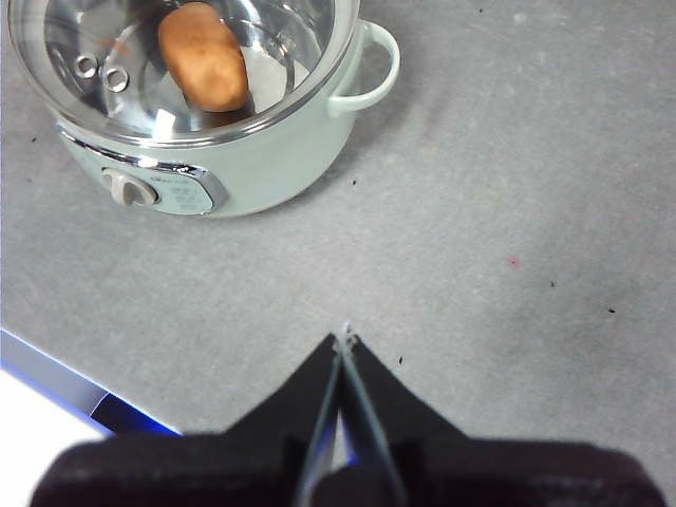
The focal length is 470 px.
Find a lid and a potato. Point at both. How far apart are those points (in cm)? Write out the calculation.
Lid: at (90, 55), depth ≈ 36.7 cm
Potato: at (201, 50), depth ≈ 34.6 cm
Offset across the image ≈ 9.2 cm
Depth offset = 36.7 − 34.6 = 2.1 cm
Straight-line distance = √(offset across the image² + depth offset²) = √(9.2² + 2.1²) = 9.4 cm
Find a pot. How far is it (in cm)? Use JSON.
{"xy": [165, 155], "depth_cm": 30.7}
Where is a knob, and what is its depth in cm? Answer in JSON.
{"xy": [128, 189], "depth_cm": 33.4}
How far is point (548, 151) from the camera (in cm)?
45.7
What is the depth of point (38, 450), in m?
0.366
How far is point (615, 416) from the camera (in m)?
0.386
